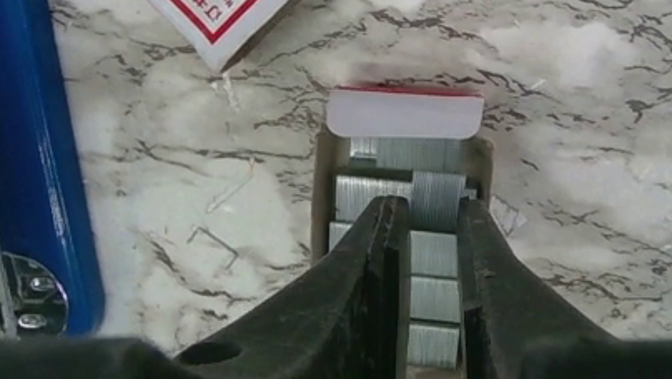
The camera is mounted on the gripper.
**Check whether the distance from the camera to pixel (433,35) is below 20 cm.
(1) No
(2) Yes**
2

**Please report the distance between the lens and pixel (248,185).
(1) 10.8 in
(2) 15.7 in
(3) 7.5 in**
3

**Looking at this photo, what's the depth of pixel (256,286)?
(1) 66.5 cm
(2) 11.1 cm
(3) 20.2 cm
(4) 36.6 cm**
3

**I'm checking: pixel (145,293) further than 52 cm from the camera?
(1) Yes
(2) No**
2

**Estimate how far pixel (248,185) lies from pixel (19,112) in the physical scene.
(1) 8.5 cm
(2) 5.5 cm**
2

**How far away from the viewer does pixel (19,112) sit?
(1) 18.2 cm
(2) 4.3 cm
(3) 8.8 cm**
1

